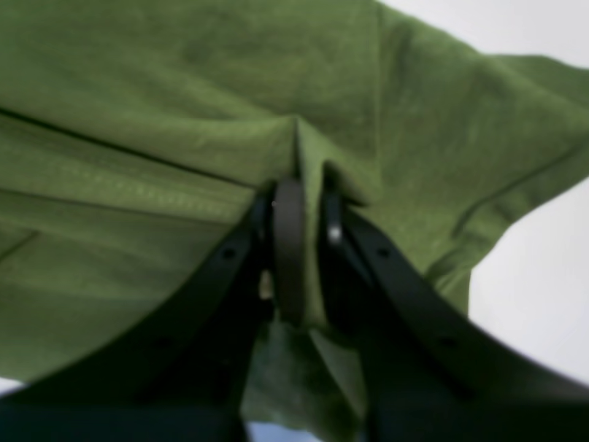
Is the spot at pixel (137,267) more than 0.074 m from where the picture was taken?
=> yes
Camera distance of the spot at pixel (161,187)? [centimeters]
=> 13.6 cm
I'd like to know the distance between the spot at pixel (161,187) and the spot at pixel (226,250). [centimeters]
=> 6.3 cm
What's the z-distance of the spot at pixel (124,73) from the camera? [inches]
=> 5.3 in
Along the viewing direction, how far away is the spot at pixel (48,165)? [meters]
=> 0.135 m
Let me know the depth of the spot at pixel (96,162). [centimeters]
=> 13.5 cm
